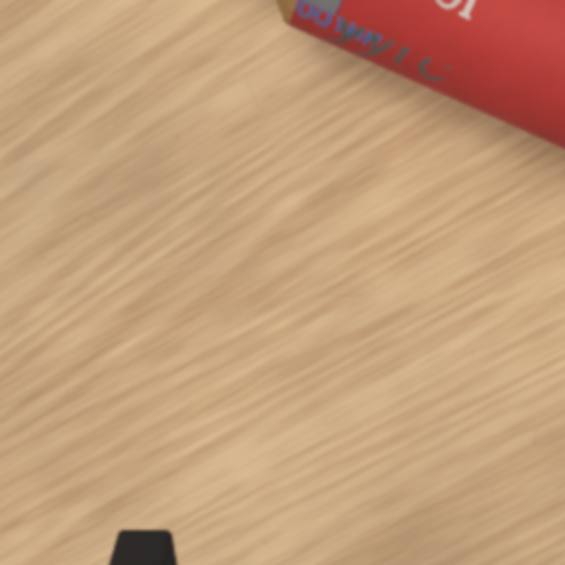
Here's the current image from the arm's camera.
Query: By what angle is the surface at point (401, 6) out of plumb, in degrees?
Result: 64
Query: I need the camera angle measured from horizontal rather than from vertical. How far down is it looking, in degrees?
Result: 72
